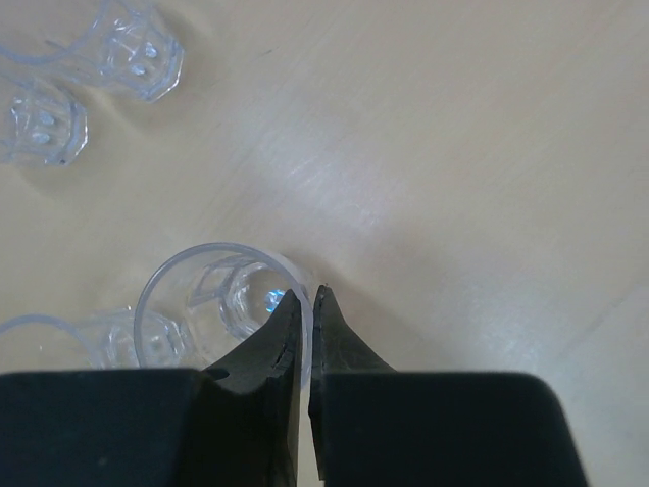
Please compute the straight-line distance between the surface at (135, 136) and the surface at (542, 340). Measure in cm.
24cm
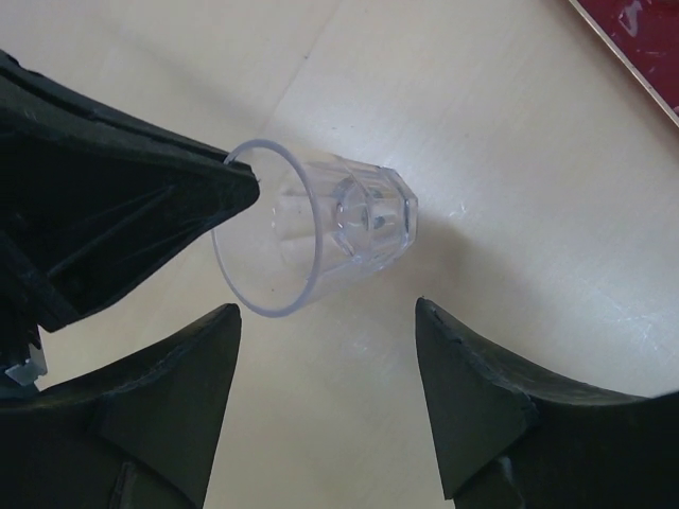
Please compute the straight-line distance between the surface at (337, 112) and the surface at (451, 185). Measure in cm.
10cm
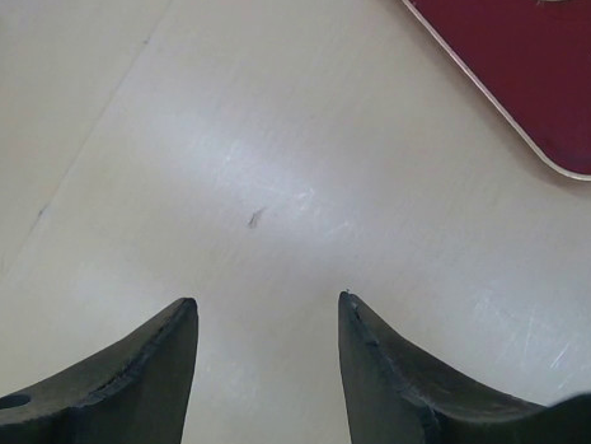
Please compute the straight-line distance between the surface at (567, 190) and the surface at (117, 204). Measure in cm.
27cm
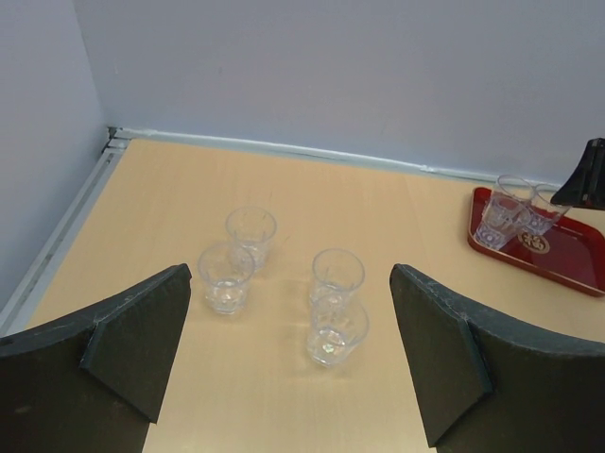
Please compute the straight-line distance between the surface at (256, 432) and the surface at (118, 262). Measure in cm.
27cm
